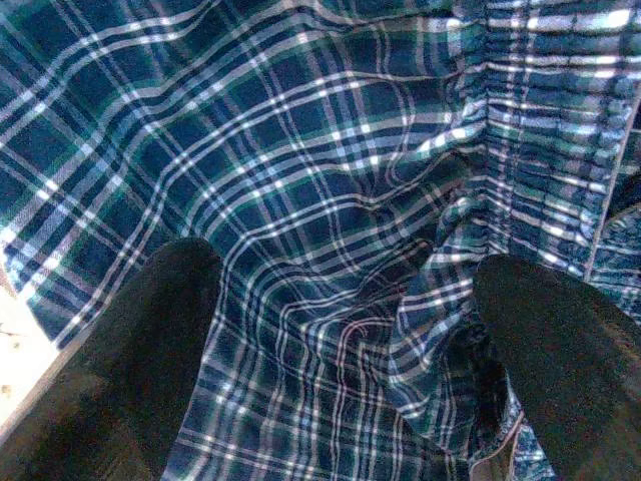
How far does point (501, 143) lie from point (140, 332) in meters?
0.120

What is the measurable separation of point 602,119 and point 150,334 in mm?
119

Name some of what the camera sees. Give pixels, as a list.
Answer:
- plaid cloth (331, 200)

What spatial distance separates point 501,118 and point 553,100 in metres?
0.017

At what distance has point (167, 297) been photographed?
7.3cm

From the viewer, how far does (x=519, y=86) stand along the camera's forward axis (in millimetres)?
119

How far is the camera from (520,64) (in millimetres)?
116

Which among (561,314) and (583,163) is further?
(583,163)

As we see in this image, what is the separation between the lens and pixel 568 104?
0.366ft

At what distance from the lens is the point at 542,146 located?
0.122 m

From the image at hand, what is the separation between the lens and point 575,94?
0.109 meters

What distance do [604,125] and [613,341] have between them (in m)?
0.073

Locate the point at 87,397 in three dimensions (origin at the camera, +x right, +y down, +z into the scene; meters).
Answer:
(-0.031, 0.021, 0.054)

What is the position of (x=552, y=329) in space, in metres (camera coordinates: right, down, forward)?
(0.040, 0.016, 0.072)

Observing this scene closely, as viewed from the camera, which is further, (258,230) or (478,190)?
(258,230)

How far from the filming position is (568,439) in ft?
0.222

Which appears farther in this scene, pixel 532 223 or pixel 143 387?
pixel 532 223

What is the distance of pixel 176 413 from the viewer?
2.92 inches
